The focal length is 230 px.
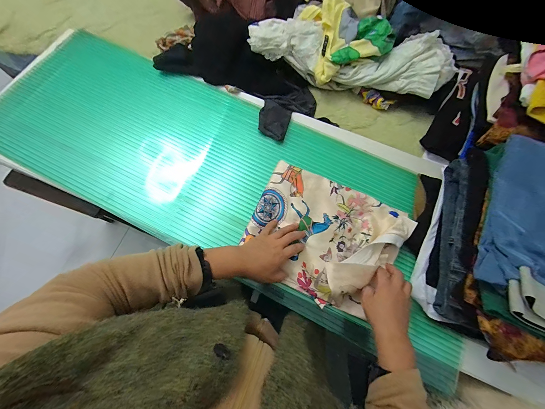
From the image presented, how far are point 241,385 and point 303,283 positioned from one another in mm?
251

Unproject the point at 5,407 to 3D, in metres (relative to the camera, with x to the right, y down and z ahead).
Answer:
(-0.164, 0.124, 0.143)

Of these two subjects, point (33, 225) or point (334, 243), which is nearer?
point (334, 243)

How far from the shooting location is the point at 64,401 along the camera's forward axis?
0.525 feet

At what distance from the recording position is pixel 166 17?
29.93 inches

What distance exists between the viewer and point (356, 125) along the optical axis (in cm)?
63.8

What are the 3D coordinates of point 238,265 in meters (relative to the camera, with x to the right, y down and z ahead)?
(-0.056, 0.102, 0.389)

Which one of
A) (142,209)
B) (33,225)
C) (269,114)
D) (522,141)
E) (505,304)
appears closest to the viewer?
(505,304)

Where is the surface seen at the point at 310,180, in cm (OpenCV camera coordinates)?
(8.6, -5.6, 53.2)

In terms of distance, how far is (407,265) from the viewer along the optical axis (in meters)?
0.49

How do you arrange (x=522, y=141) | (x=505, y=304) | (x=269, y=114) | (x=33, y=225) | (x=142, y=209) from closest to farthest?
(x=505, y=304) → (x=522, y=141) → (x=269, y=114) → (x=142, y=209) → (x=33, y=225)

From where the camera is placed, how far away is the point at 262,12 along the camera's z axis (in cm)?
70.1

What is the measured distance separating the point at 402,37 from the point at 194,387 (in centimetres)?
90.6

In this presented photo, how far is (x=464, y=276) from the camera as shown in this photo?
39.0 cm

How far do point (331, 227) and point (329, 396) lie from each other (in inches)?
11.22

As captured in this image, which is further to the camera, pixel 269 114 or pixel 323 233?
pixel 269 114

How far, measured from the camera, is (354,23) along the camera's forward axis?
0.61 meters

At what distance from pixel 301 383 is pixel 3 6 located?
1.31 meters

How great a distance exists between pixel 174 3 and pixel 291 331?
101.4cm

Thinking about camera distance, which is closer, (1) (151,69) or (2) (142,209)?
(1) (151,69)

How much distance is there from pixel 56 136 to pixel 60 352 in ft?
2.22

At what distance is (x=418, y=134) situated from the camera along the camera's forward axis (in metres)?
0.63

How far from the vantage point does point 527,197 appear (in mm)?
385
